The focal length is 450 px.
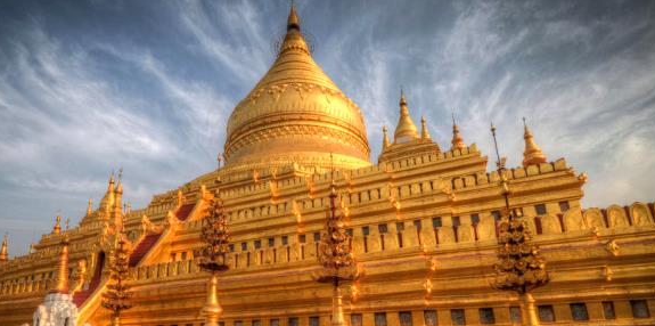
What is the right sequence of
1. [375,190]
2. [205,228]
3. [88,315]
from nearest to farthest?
[205,228]
[88,315]
[375,190]

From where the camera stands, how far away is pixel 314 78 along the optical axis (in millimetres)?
38854

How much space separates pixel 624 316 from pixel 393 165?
13.3m

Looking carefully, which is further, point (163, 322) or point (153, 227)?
point (153, 227)

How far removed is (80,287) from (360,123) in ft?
82.8

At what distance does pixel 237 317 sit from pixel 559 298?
9602 millimetres

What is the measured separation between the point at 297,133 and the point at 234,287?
19600 millimetres

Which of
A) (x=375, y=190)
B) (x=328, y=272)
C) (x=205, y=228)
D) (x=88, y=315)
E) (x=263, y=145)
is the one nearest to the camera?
(x=328, y=272)

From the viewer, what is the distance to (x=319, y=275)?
35.9 ft

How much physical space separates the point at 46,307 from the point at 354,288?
8904 millimetres

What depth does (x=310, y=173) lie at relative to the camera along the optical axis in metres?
27.4

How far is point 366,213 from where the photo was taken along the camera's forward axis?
18.9 m

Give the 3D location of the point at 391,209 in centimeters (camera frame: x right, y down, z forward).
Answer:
(258, 187, 1846)

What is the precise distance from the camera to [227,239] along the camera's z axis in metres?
12.9

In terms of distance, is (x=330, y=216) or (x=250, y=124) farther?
(x=250, y=124)

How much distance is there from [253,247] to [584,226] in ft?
43.1

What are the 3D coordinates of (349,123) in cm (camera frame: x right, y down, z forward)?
(171, -318, 3628)

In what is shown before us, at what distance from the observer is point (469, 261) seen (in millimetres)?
12474

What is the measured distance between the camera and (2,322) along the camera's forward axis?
67.0 ft

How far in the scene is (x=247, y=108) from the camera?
121 feet

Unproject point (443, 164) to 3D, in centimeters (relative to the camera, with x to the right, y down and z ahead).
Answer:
(564, 8, 2224)

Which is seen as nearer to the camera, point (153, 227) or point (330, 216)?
point (330, 216)

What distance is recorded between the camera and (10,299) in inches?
803
